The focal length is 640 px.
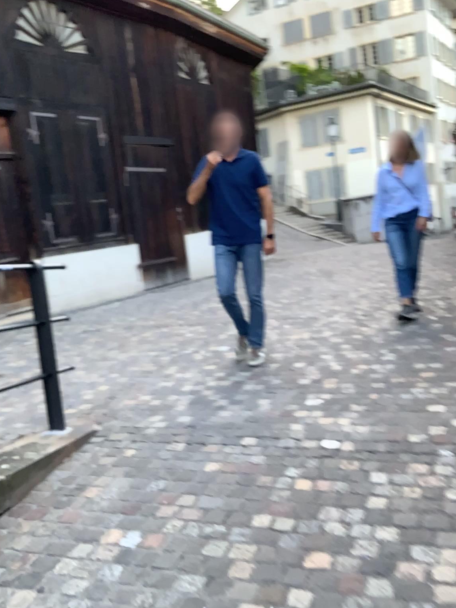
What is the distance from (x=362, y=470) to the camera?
2852 mm

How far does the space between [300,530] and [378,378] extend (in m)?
1.86

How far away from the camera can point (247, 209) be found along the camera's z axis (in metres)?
4.63

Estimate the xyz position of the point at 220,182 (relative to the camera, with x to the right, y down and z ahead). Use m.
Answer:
(-0.06, -0.88, 4.67)

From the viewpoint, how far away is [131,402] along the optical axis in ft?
13.6

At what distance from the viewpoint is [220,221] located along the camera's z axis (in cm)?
472

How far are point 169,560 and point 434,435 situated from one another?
147 cm

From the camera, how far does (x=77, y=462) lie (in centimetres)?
333

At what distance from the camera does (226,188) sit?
466cm

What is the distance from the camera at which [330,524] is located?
2.47 metres

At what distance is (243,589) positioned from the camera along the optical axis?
2.14m

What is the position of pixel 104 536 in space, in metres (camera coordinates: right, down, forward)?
(-0.50, 0.95, 2.59)

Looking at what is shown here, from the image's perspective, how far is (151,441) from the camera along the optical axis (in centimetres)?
348

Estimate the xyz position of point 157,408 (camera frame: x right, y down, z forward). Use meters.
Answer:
(-0.44, 0.65, 3.98)

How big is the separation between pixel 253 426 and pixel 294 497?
34.2 inches
